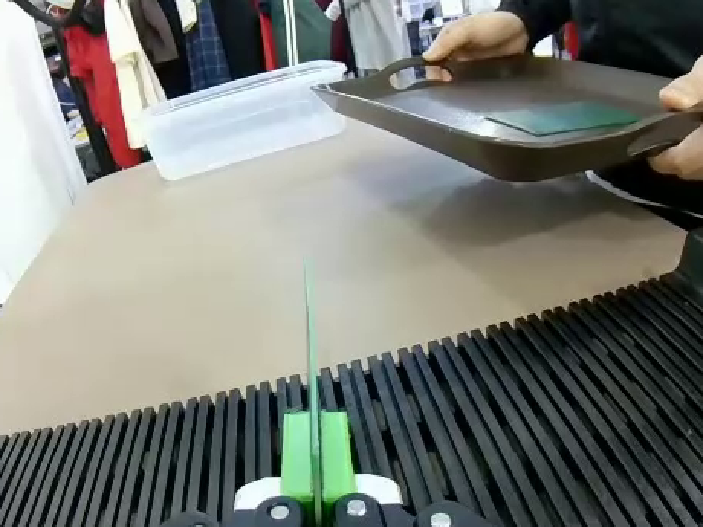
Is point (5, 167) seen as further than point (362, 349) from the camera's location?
Yes

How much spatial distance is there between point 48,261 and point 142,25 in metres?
1.531

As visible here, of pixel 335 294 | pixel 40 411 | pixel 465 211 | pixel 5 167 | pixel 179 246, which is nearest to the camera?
pixel 40 411

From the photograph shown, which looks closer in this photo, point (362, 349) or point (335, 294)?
point (362, 349)

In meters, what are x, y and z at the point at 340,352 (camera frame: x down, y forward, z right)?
(0.050, 0.309, -0.006)

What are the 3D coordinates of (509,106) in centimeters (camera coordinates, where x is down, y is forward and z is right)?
(-15.1, 50.2, 15.2)

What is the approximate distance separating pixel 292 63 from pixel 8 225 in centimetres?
119.3

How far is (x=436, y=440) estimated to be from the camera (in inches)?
8.49

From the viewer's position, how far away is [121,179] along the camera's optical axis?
0.907 metres

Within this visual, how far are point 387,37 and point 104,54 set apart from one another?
6.005 feet

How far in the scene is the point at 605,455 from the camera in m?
0.191

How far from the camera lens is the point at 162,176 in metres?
0.847

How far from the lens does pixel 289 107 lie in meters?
0.775

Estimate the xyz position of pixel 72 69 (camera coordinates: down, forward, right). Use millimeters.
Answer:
(-794, 1933, -1101)

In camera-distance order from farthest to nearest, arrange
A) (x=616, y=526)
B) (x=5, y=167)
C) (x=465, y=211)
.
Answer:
1. (x=5, y=167)
2. (x=465, y=211)
3. (x=616, y=526)

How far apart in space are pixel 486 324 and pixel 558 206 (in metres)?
0.186

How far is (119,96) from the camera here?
6.364 ft

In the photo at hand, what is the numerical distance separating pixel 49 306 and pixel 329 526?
0.439m

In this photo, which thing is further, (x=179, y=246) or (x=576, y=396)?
(x=179, y=246)

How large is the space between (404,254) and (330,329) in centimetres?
10.4

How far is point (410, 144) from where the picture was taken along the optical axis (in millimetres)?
718

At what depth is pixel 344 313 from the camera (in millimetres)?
349

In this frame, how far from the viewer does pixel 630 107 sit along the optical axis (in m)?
0.429
